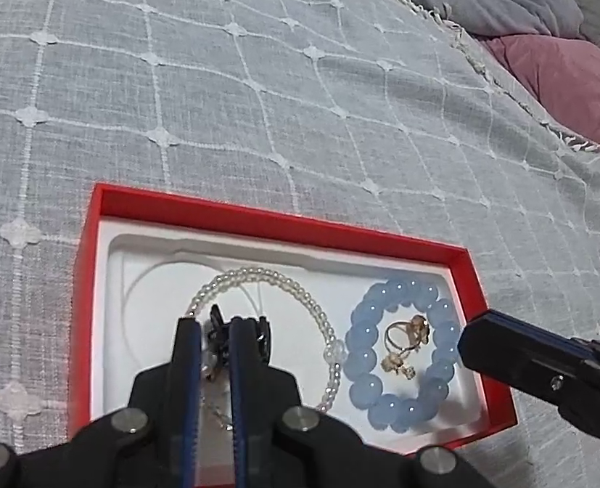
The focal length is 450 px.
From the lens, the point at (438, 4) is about 678 mm away.
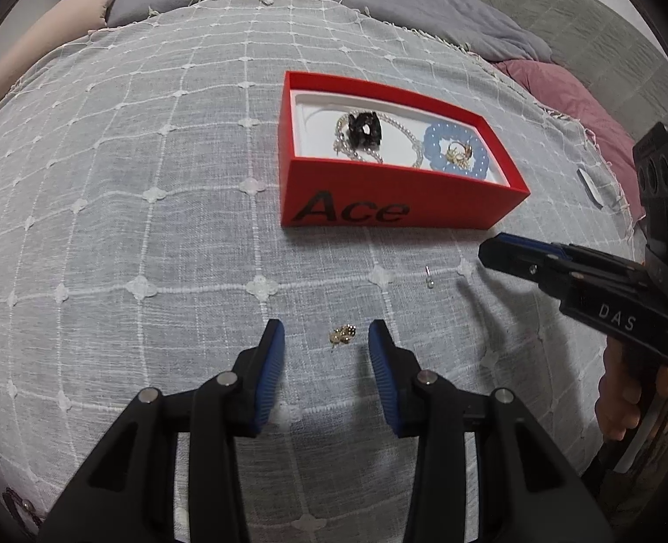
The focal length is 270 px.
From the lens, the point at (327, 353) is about 139 mm away.
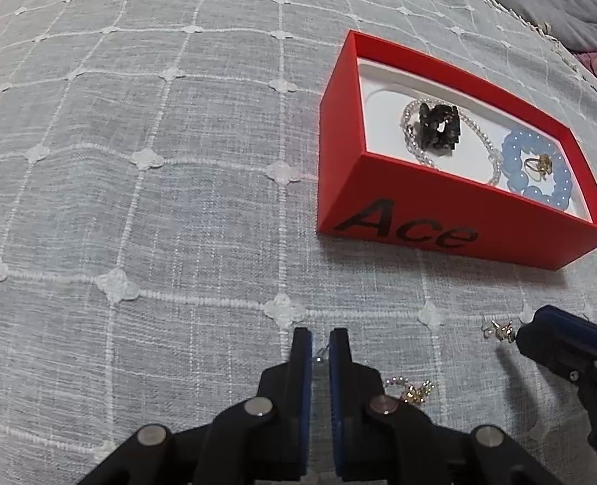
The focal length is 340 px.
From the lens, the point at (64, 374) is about 107 mm away.
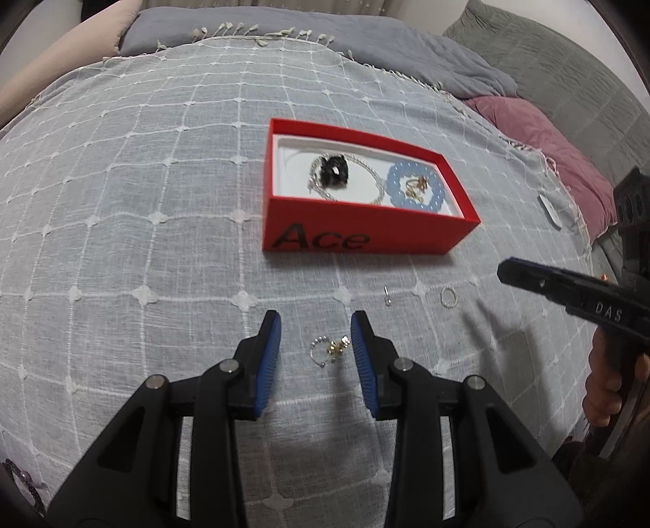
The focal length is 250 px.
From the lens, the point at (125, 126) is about 223 mm away.
